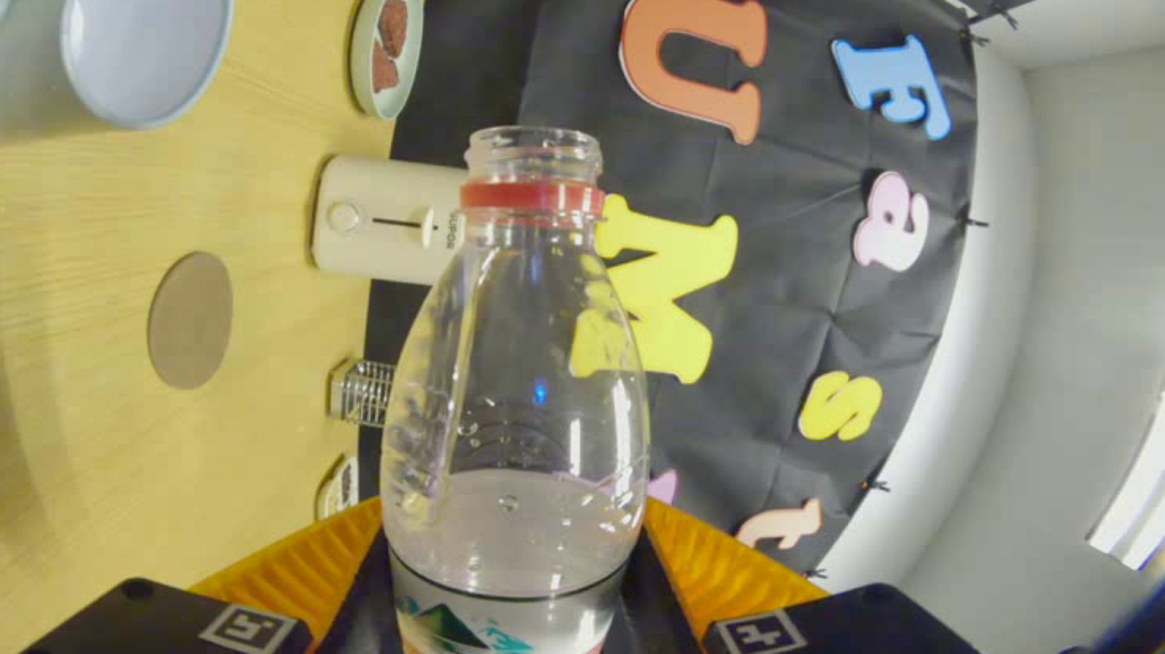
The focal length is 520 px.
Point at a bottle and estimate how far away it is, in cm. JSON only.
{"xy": [514, 467], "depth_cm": 9.5}
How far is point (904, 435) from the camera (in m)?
1.154
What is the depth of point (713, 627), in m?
0.067
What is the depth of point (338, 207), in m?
0.440
